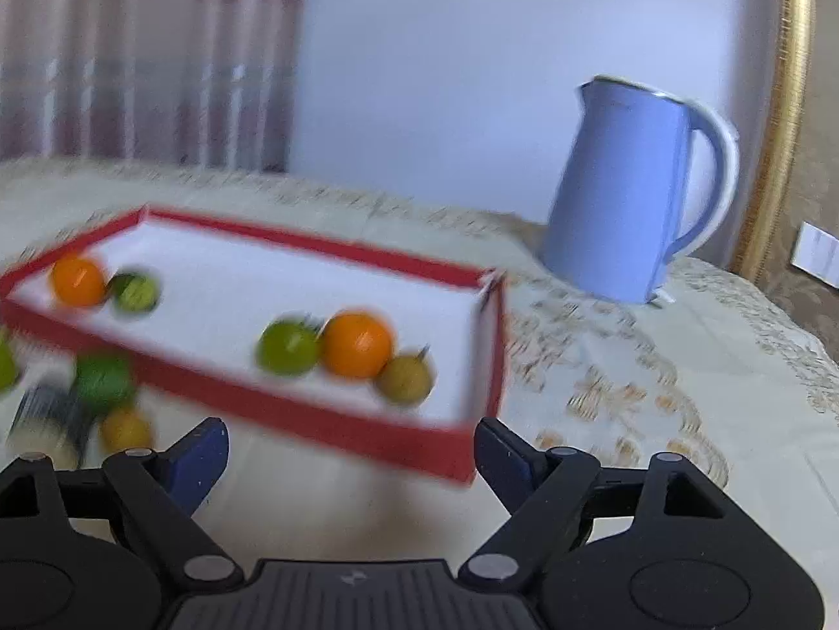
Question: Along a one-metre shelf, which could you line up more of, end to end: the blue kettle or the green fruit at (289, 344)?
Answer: the green fruit

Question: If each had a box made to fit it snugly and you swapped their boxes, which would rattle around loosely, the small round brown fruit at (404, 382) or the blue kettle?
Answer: the small round brown fruit

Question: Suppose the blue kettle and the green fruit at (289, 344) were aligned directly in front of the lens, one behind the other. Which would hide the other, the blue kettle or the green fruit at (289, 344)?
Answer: the green fruit

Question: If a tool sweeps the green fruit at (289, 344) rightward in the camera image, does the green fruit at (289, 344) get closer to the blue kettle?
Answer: yes

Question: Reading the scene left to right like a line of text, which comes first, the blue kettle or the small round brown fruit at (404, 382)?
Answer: the small round brown fruit

